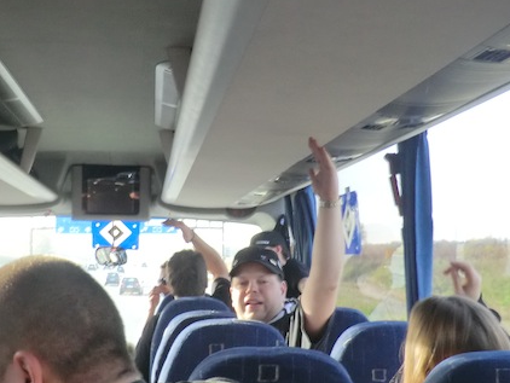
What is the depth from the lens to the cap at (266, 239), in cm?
415.0
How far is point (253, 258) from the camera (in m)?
2.715
